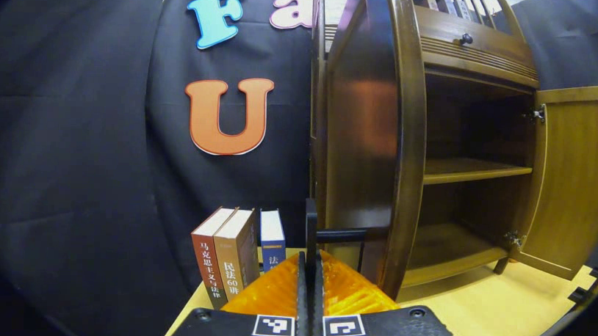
The range from the camera to point (445, 187) is 693 millimetres.
The difference in camera distance, point (398, 15) minus point (319, 323), is 59 millimetres.
Point (208, 276) lies at roughly 369 millimetres from the camera.
When point (485, 205) and point (303, 64) are compared by distance to the camera, the closer is point (485, 205).
The distance of point (445, 187) from point (208, 276) is about 757 millimetres.
